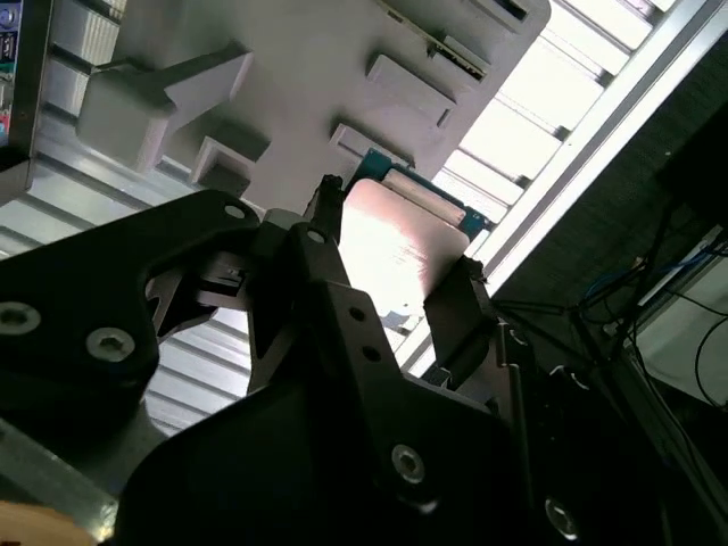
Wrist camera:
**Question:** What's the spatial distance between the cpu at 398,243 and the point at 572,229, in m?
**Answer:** 1.226 meters

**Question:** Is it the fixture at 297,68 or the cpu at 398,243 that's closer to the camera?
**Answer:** the cpu

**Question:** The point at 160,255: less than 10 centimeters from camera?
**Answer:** yes

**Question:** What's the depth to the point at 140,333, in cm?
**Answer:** 6.6 centimeters

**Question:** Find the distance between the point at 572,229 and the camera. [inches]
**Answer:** 48.4 inches

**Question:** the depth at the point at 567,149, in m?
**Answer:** 0.304 meters

